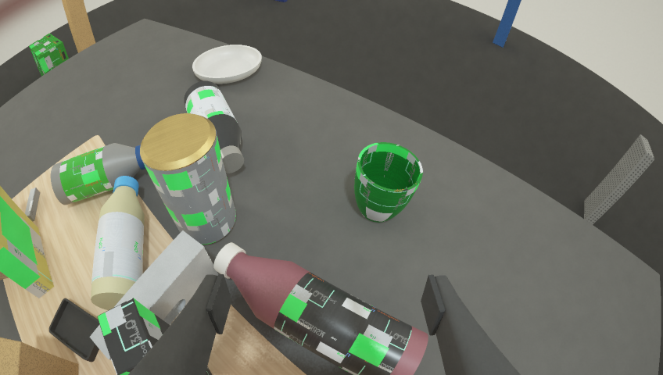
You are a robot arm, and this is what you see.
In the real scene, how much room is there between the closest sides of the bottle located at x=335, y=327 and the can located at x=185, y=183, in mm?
28
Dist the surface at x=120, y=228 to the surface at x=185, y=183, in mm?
98
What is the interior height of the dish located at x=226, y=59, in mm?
20
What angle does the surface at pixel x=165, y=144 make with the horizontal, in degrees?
0
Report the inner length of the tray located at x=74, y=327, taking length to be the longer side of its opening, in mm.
60
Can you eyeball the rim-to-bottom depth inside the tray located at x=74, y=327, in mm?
8
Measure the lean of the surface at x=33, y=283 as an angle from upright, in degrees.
0
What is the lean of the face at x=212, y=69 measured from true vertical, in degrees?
90
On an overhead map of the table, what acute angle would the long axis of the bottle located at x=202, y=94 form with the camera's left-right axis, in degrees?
60
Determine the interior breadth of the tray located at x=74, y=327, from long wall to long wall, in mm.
39
